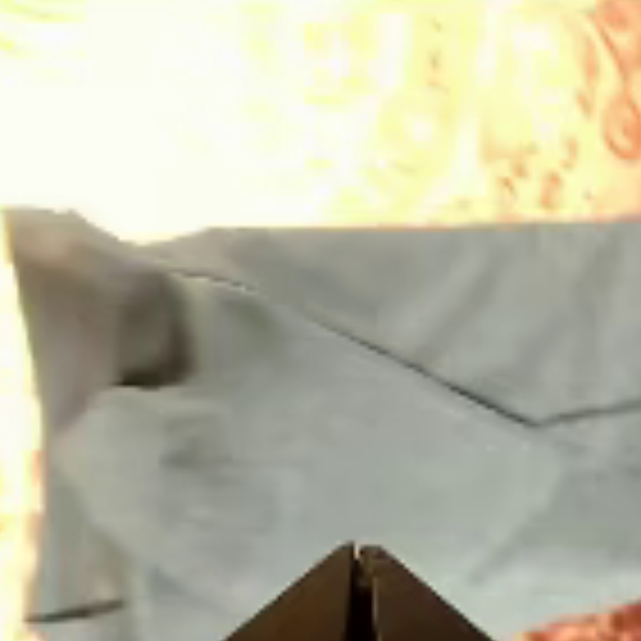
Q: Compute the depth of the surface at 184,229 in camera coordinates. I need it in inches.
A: 17.0 inches.
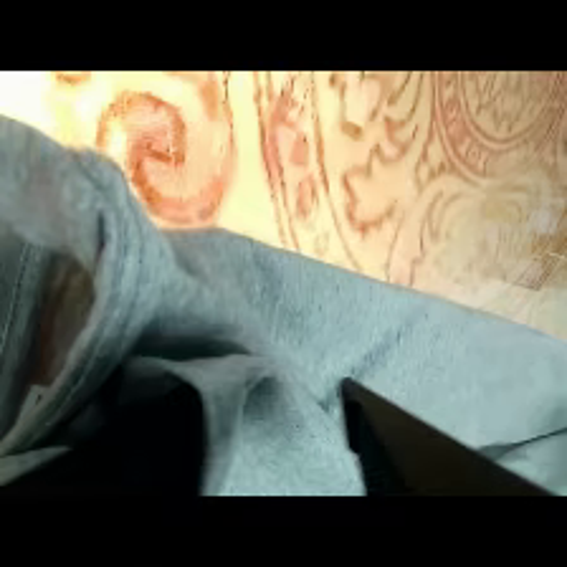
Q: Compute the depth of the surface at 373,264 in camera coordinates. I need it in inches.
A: 11.9 inches.
